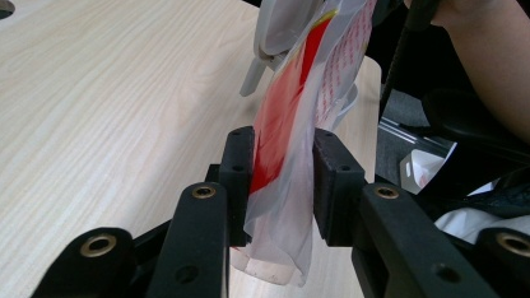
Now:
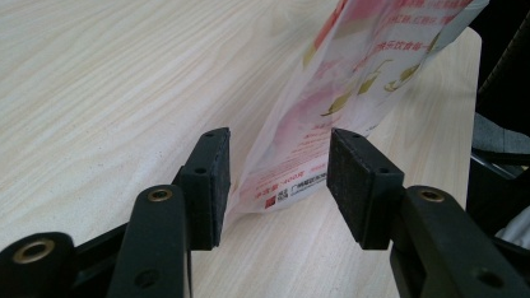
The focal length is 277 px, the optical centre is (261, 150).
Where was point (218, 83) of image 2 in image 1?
[129, 206]
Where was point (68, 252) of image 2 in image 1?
on the gripper
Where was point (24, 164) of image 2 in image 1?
out of view
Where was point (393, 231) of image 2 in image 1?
on the gripper
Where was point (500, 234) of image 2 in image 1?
hidden
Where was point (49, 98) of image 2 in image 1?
out of view
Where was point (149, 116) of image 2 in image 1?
hidden
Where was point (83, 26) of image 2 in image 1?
out of view
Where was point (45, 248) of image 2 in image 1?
on the gripper
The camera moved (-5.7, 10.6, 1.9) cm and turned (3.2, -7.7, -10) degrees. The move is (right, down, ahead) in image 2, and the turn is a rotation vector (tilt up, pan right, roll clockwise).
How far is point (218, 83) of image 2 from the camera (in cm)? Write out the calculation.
Match in image 1: (129, 206)
Lens distortion: small
Corrected for the turn = (129, 206) rotated by (-3.2, 7.7, 10) degrees = (162, 199)
Parallax in y = 199 - 83 = 116 px
Pixels from centre = 199 - 150 = 49 px
Depth = (focal length × move down - pixels from centre × move ahead) / parallax = (277 × 10.6 - 49 × 1.9) / 116 = (2936.2 - 93.1) / 116 = 2843.1 / 116 = 24.5 cm
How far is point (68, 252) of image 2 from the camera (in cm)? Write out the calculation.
Match in image 1: it moves with the camera, so can't triangulate
Estimated depth ≈ 5.6 cm
